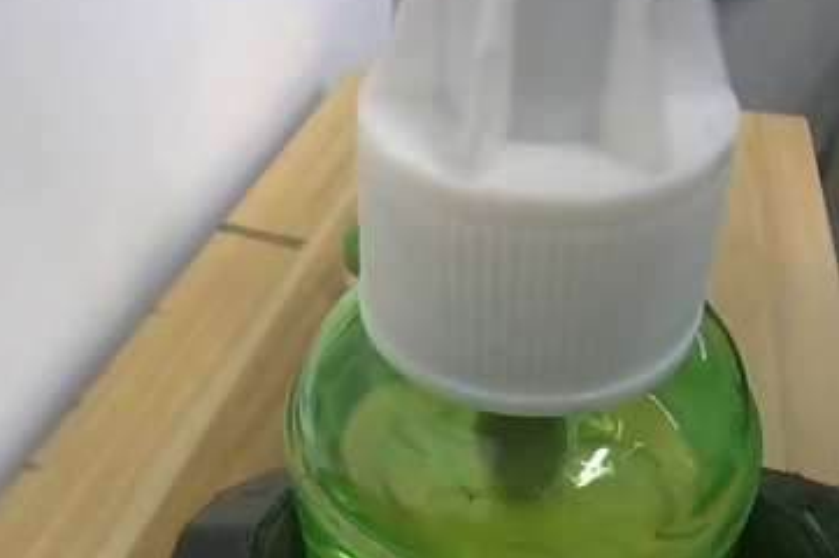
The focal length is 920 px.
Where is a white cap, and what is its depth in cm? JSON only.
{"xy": [549, 108], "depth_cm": 5.6}
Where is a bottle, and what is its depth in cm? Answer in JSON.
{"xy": [528, 445], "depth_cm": 6.9}
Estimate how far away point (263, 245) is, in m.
0.43
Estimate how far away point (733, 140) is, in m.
0.06
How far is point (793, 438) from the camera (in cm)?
33.0
